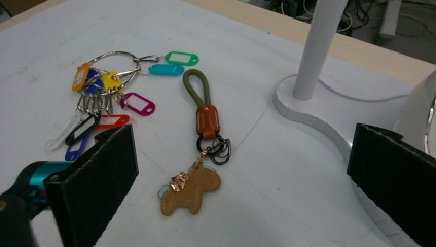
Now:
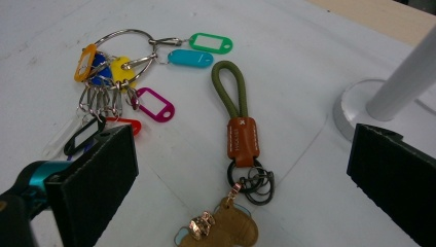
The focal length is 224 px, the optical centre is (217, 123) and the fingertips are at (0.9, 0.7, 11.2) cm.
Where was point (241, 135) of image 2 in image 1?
[205, 117]
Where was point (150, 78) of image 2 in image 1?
[135, 85]
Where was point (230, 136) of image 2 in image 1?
[198, 119]
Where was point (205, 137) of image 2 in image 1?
[179, 123]
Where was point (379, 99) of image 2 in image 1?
[299, 85]
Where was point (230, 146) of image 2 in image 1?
[198, 126]
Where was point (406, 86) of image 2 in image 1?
[308, 71]
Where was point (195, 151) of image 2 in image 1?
[172, 133]
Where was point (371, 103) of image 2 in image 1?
[296, 89]
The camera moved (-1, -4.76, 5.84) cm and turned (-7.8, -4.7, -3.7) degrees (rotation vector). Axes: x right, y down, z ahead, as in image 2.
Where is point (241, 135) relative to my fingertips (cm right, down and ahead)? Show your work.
Same point in image 1: (205, 117)
Lens distortion: small
Corrected for the turn = (205, 117) rotated by (7.8, 4.7, 3.7) degrees = (225, 86)
Disparity in y = 86 − 135 = -49 px
Pixels from centre = 86 − 123 = -37 px
Depth = (focal length × move down − pixels from centre × move ahead) / disparity = (224 × (-4.76) − (-37) × 5.84) / (-49) = (-1066.24 − (-216.08)) / (-49) = -850.16 / (-49) = 17.4 cm
Right of the camera = (x − centre x) × depth / focal length = (241 − 217) × 17.4 / 224 = 1.9 cm
Down from the camera = (y − centre y) × depth / focal length = (135 − 123) × 17.4 / 224 = 0.9 cm
From the fingertips = (right, down, depth) − fingertips = (1.9, 0.9, 17.4) − (0.9, 0.7, 11.2) = (1.0, 0.2, 6.2) cm
Between the fingers? no
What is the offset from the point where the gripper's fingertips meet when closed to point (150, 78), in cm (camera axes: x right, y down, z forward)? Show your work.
Same point in image 1: (135, 85)
Lens distortion: small
Corrected for the turn = (135, 85) rotated by (7.8, 4.7, 3.7) degrees = (156, 49)
Disparity in y = 49 − 78 = -29 px
Pixels from centre = 49 − 123 = -74 px
Depth = (focal length × move down − pixels from centre × move ahead) / disparity = (224 × (-4.76) − (-74) × 5.84) / (-29) = (-1066.24 − (-432.16)) / (-29) = -634.08 / (-29) = 21.9 cm
Right of the camera = (x − centre x) × depth / focal length = (150 − 217) × 21.9 / 224 = -6.6 cm
Down from the camera = (y − centre y) × depth / focal length = (78 − 123) × 21.9 / 224 = -4.4 cm
From the fingertips = (right, down, depth) − fingertips = (-6.6, -4.4, 21.9) − (0.9, 0.7, 11.2) = (-7.5, -5.1, 10.7) cm
Between the fingers? no
